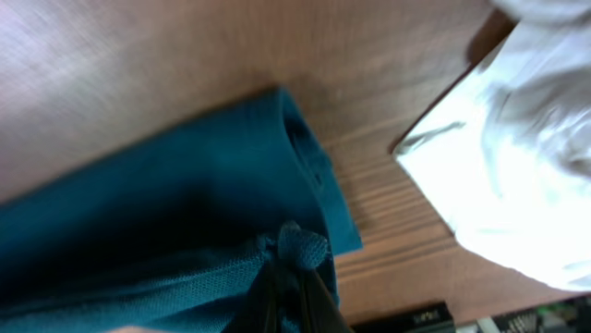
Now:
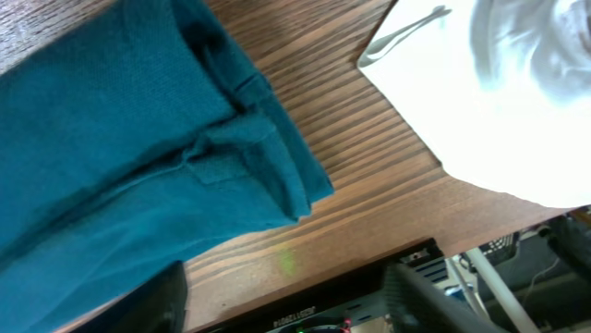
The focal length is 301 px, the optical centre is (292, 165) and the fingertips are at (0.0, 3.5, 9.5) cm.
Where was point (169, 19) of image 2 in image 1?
[280, 120]
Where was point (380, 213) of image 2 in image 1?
[398, 270]
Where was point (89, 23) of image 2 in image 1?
[223, 109]
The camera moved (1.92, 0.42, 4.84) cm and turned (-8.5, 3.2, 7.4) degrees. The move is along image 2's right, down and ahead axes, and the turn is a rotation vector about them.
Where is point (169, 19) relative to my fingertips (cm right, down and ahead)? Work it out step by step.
In image 1: (280, 120)
Lens distortion: small
With the camera's turn undone = (280, 120) rotated by (8.5, -3.2, -7.4) degrees = (254, 76)
Shift in x = 254 - 169 = 85 px
Pixels from centre = 254 - 292 = -38 px
Depth = (focal length · move right - pixels from centre · move ahead) / shift = (301 · 1.92 - (-38) · 4.84) / 85 = (577.92 - (-183.92)) / 85 = 761.84 / 85 = 9.0 cm
Right of the camera = (x - centre x) · depth / focal length = (169 - 292) · 9.0 / 301 = -3.7 cm
Down from the camera = (y - centre y) · depth / focal length = (19 - 165) · 9.0 / 301 = -4.4 cm
From the fingertips = (right, down, depth) - fingertips = (-3.7, -4.4, 9.0) - (0.0, 3.5, 9.5) = (-3.7, -7.9, -0.5) cm
Would the fingertips close on that exact spot? no
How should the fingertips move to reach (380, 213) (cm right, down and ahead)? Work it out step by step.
In image 1: (398, 270)
Lens distortion: small
With the camera's turn undone = (398, 270) rotated by (8.5, -3.2, -7.4) degrees = (385, 208)
Shift in x = 385 - 380 = 5 px, too small to triangulate
Estimated depth ≈ 23.4 cm
Right of the camera = (x - centre x) · depth / focal length = (380 - 292) · 23.4 / 301 = 6.8 cm
Down from the camera = (y - centre y) · depth / focal length = (213 - 165) · 23.4 / 301 = 3.7 cm
From the fingertips = (right, down, depth) - fingertips = (6.8, 3.7, 23.4) - (0.0, 3.5, 9.5) = (6.8, 0.2, 13.9) cm
Would the fingertips close on that exact spot? no
